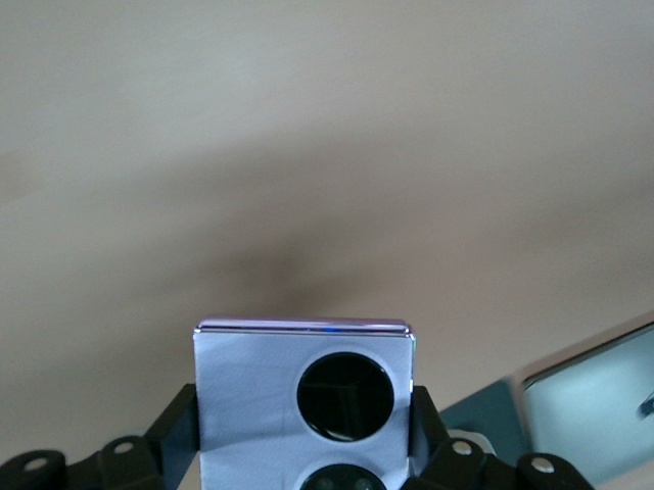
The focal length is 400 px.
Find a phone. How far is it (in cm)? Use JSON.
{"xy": [304, 399], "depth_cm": 12.8}
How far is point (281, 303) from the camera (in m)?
0.352
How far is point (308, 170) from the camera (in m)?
0.321
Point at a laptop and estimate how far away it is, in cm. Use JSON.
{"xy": [598, 392], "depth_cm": 46.4}
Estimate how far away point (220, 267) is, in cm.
33.0
